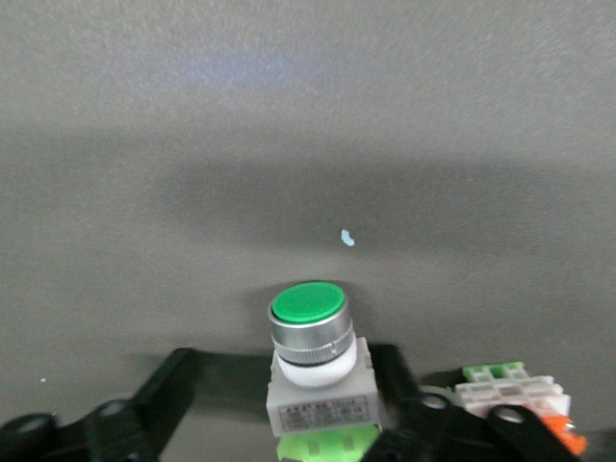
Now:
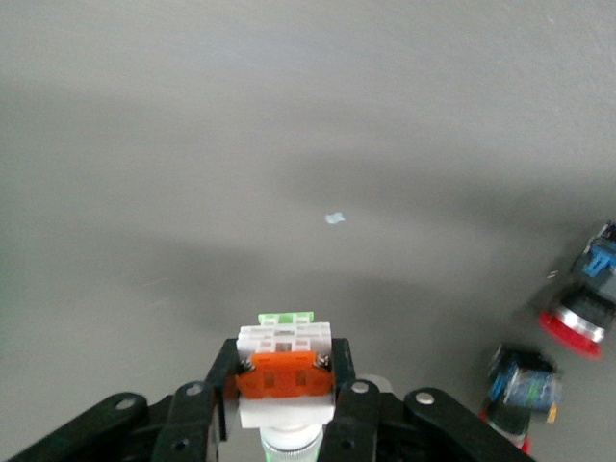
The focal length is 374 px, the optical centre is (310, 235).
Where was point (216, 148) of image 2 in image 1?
[105, 134]
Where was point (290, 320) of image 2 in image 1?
moved
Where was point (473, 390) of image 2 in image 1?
out of view
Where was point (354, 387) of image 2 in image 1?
on the gripper
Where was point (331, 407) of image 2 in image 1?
moved
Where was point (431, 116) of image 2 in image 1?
[509, 34]
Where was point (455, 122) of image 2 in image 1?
[555, 41]
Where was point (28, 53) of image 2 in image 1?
out of view
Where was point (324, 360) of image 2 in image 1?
moved
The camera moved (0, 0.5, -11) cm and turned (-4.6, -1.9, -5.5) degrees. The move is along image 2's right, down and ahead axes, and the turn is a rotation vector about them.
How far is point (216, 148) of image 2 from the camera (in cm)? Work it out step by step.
Match in image 1: (105, 134)
Lens distortion: small
Without the rotation = (105, 134) rotated by (4.6, 1.9, 5.5) degrees = (128, 84)
Disparity in x = 128 - 216 = -88 px
Pixels from centre = 128 - 310 = -182 px
Depth = (focal length * move right - pixels from centre * move ahead) / disparity = (374 * 0 - (-182) * (-11)) / (-88) = (0 - 2002) / (-88) = -2002 / (-88) = 22.8 cm
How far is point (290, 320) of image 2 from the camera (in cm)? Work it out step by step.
Match in image 1: it moved, so can't triangulate
Depth by eye ~ 15.3 cm
